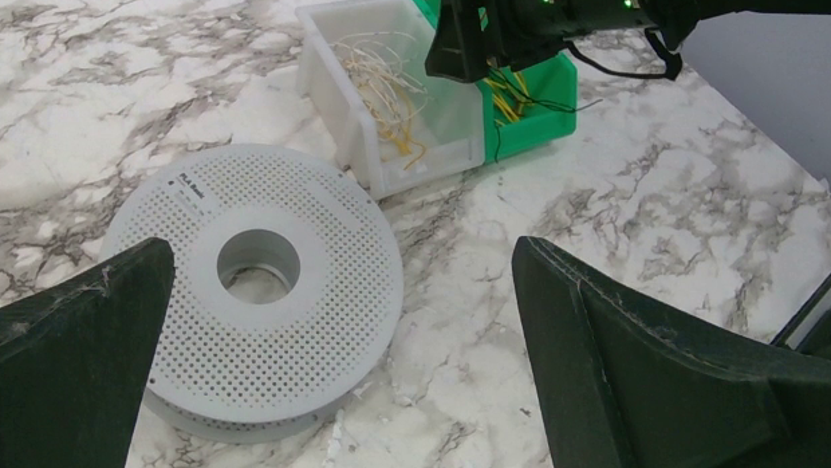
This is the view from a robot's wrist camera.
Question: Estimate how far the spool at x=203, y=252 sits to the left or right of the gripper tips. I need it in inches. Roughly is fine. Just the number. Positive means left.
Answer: 4

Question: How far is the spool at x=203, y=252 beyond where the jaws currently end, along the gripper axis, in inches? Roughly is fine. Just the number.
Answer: 5

